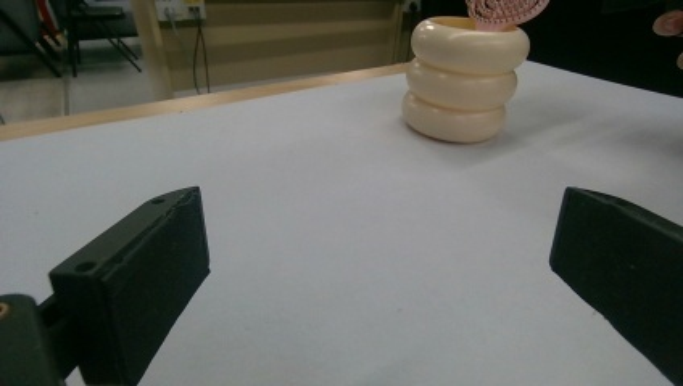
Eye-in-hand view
Input: Tell me if the point at (558, 341) is beyond 10 cm from the camera. Answer yes or no.
Output: yes
Input: Say whether the point at (434, 237) sits closer to the lens than the holder @ (466, 79) does. Answer yes or no.
Output: yes
Input: Distance of the point at (0, 151) from the lens? Answer in centimeters. Just the number.
Output: 28.1
